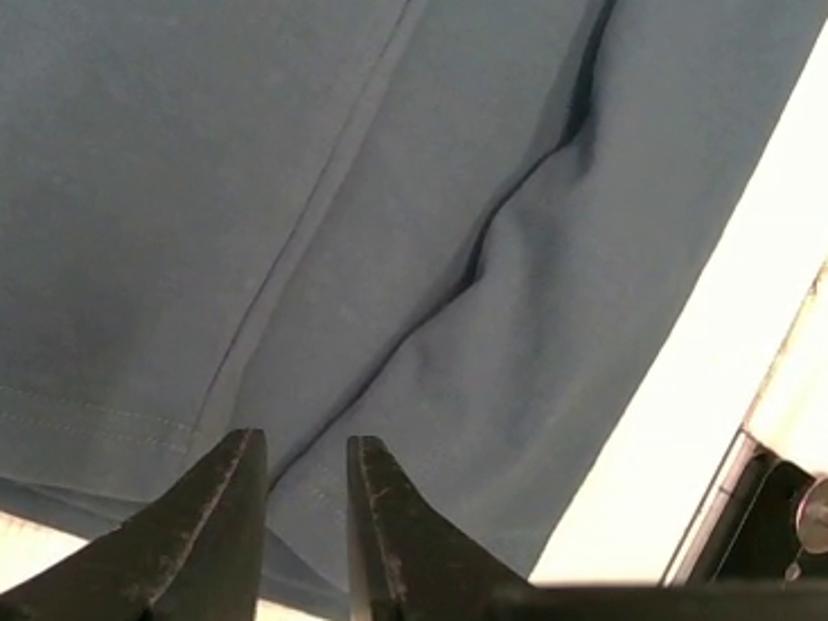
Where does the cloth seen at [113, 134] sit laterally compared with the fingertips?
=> 5.0 cm left
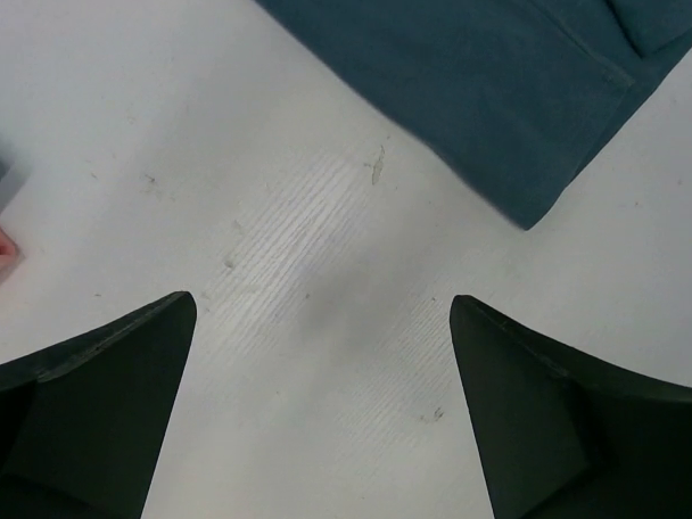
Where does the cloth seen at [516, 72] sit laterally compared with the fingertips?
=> 13.4 cm right
